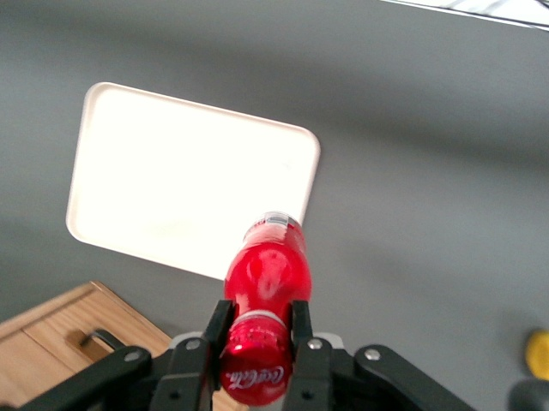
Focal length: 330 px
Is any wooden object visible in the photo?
Yes, at the lower left.
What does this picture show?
A black robotic gripper holds a red bottle by a white rounded tray on a grey surface, with a wooden box at the lower left and part of a yellow object at the right edge.
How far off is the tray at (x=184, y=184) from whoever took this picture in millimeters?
523
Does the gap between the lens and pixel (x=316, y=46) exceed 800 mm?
nope
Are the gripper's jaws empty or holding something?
The jaws are closed around an object and holding it.
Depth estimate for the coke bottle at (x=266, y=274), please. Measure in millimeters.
155
